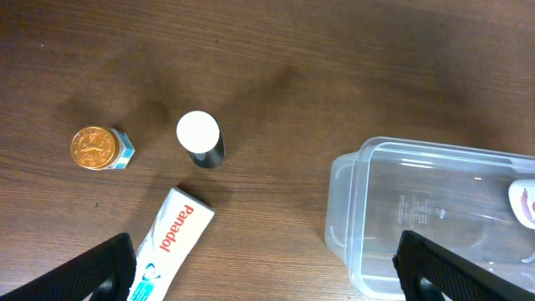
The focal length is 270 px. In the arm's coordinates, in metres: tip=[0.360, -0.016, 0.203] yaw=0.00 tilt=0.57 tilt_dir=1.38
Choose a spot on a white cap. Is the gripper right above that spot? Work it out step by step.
White cap: at (199, 138)
Spot straight below the gripper: (244, 200)
Gap right in the image ~ -0.037 m
Gap up in the image ~ 0.053 m
Image right, in the arm's axes = (cos(yaw), sin(yaw)) = (cos(0.00), sin(0.00)) = (1.000, 0.000)
Image up, in the arm's axes = (-sin(yaw), cos(yaw)) = (0.000, 1.000)
Move = gap right * image right + gap up * image up = -0.037 * (1.000, 0.000) + 0.053 * (0.000, 1.000) = (-0.037, 0.053) m
Target = tip + move = (0.360, -0.016) + (-0.037, 0.053) = (0.323, 0.037) m
Distance to move = sqrt((-0.037)**2 + 0.053**2) = 0.065 m
Lined up (within 0.02 m)? 0.065 >= 0.02, so no
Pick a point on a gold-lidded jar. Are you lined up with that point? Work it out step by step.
Gold-lidded jar: at (99, 148)
Spot straight below the gripper: (244, 200)
Gap right in the image ~ -0.133 m
Gap up in the image ~ 0.050 m
Image right, in the arm's axes = (cos(yaw), sin(yaw)) = (cos(0.00), sin(0.00)) = (1.000, 0.000)
Image up, in the arm's axes = (-sin(yaw), cos(yaw)) = (0.000, 1.000)
Move = gap right * image right + gap up * image up = -0.133 * (1.000, 0.000) + 0.050 * (0.000, 1.000) = (-0.133, 0.050) m
Target = tip + move = (0.360, -0.016) + (-0.133, 0.050) = (0.227, 0.034) m
Distance to move = sqrt((-0.133)**2 + 0.050**2) = 0.142 m
Lined up (within 0.02 m)? 0.142 >= 0.02, so no
